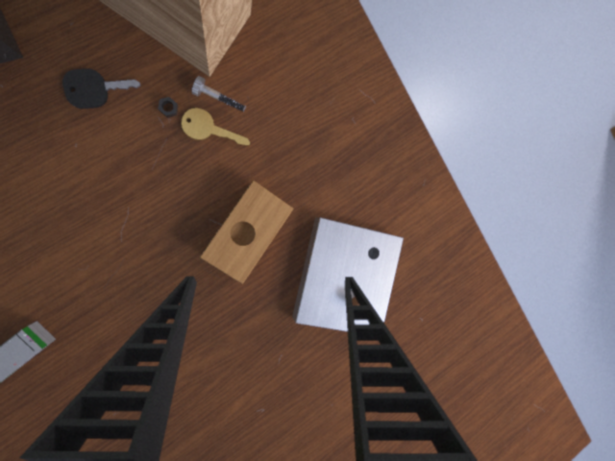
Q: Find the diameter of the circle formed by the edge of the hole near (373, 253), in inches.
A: 0.4 inches.
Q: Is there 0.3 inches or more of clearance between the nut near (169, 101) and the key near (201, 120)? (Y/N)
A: N.
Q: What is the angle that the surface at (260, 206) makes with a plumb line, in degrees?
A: 90 deg.
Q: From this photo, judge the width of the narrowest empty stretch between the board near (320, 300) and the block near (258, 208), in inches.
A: 1.0 inches.
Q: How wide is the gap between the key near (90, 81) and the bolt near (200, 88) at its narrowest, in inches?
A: 1.5 inches.
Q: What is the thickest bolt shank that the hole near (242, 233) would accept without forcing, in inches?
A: 0.7 inches.
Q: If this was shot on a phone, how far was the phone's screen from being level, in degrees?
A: 14 deg.
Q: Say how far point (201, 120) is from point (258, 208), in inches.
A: 3.4 inches.
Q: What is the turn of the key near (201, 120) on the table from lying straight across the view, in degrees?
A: 28 deg.
